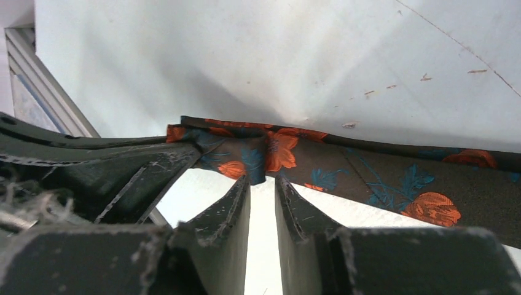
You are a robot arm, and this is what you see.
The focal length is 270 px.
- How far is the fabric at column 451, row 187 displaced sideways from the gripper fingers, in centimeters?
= right: 9.0
